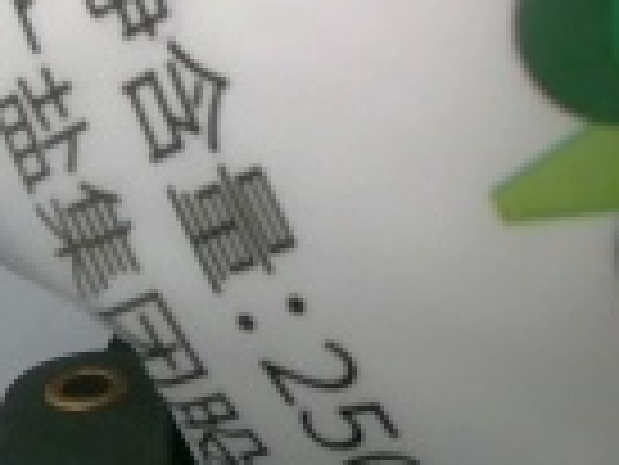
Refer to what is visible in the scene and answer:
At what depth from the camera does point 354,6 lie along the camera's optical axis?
5.3 cm

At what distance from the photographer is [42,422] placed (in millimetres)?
85

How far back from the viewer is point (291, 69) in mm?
56

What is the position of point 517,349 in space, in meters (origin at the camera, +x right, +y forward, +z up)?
(0.012, 0.057, -0.007)

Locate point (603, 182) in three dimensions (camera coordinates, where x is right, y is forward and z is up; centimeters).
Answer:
(1.5, 5.1, 0.3)

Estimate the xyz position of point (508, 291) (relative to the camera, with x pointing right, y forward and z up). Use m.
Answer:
(0.011, 0.055, -0.003)

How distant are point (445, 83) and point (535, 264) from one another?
0.037ft

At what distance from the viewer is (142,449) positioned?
82mm

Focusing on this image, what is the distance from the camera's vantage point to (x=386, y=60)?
5.3cm

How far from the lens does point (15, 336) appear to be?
27.2 cm

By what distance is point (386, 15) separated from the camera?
0.053 meters

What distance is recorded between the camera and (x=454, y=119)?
0.053 meters

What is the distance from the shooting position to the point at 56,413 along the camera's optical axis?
0.283 ft
